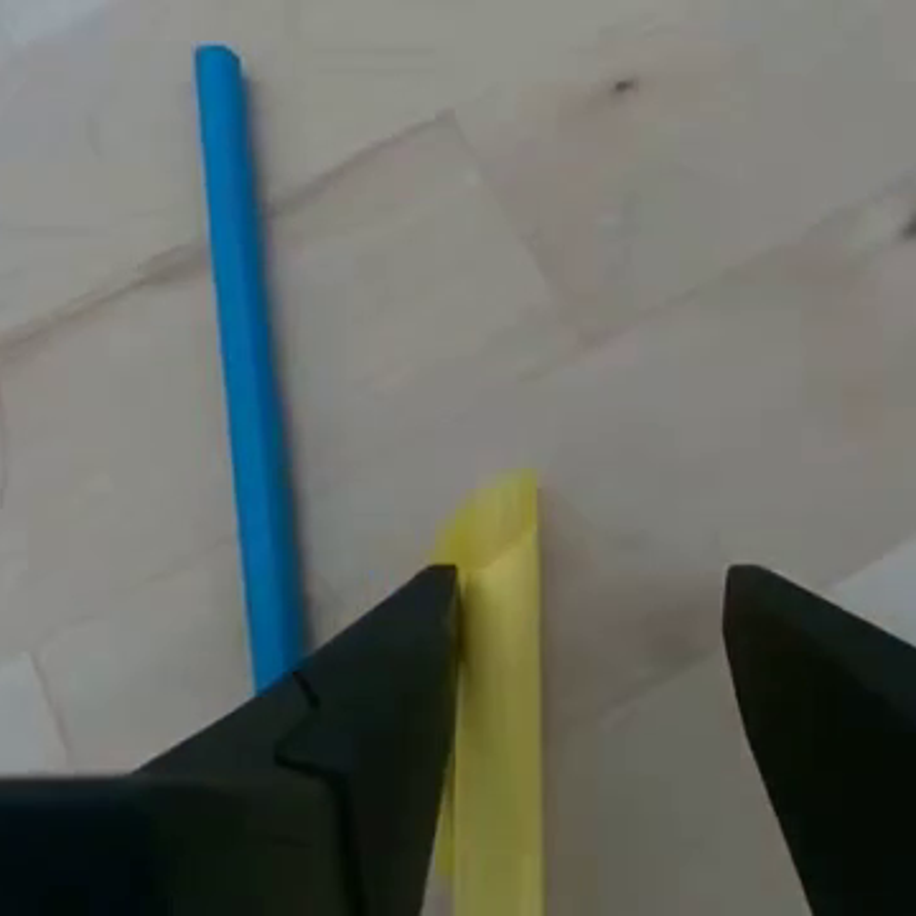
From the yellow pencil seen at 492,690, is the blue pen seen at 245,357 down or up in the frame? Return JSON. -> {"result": "up"}
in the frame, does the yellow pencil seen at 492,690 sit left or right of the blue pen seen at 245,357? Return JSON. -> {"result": "right"}
